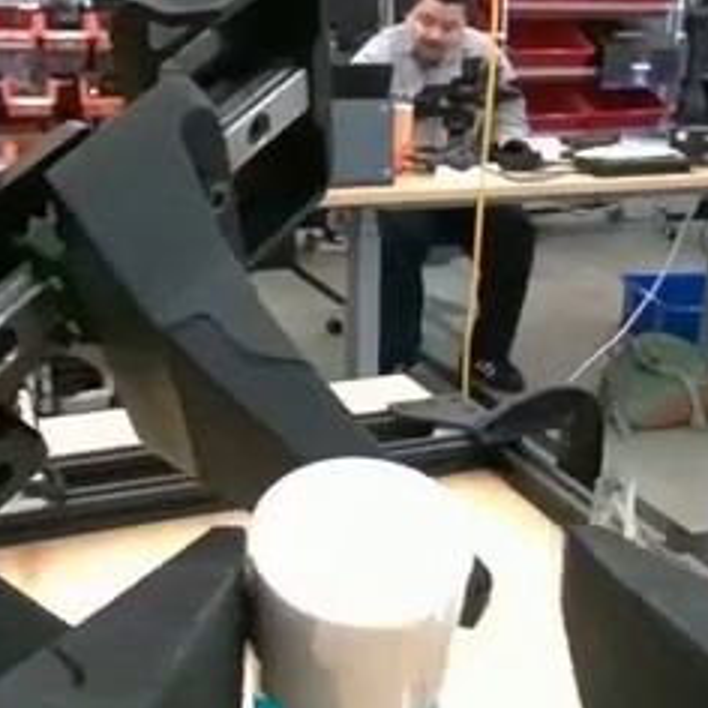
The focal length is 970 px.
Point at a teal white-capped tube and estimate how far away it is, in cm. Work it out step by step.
Pixel: (355, 538)
Edges: (259, 696), (439, 696)
Span in pixels = 439 - 259 = 180 px
Physical span ≈ 1.8 cm
Depth = focal length * physical span / span in pixels = 970 * 1.8 / 180 = 9.7 cm
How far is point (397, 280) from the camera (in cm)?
272.3
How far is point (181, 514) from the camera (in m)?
0.575
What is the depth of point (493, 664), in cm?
44.3
